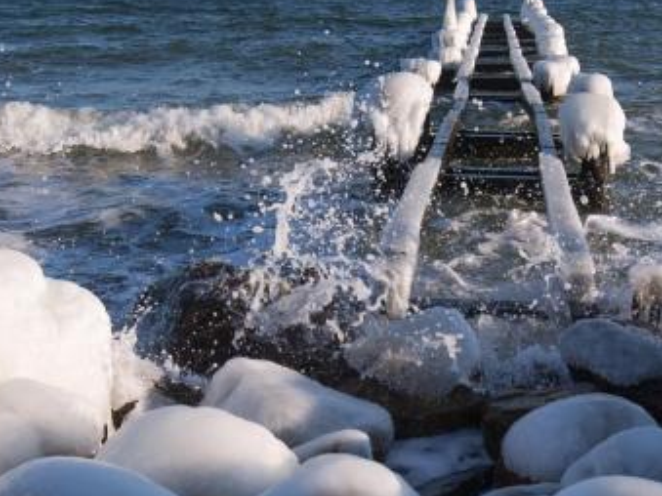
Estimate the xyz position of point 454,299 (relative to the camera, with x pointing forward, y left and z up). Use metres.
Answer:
(4.92, -0.54, -0.23)

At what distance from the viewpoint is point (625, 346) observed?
3834 millimetres

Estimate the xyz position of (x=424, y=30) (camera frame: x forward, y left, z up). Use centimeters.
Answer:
(3196, -266, 623)

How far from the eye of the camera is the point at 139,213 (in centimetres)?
819

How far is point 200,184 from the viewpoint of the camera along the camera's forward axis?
9.72 meters

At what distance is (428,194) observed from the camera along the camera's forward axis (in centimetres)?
614

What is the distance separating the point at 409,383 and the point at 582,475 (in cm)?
124

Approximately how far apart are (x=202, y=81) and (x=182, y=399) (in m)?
14.2

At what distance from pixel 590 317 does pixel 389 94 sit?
4.60 m

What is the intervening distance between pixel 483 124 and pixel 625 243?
5.92 m

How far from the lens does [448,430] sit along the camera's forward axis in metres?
3.63

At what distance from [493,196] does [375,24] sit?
91.8 feet

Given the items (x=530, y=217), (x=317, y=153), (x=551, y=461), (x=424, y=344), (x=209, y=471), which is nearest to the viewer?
(x=209, y=471)

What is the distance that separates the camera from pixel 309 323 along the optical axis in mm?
4279

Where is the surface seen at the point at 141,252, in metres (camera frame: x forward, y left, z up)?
(7.04, 1.21, -0.03)

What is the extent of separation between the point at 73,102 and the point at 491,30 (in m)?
10.8

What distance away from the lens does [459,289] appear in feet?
18.8

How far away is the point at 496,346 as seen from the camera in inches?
174

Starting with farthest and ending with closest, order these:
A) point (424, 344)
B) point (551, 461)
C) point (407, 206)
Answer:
point (407, 206) → point (424, 344) → point (551, 461)

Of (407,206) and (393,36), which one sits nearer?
(407,206)

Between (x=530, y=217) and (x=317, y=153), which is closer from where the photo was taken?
(x=530, y=217)

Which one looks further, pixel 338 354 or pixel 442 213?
pixel 442 213

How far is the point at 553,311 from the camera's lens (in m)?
4.65
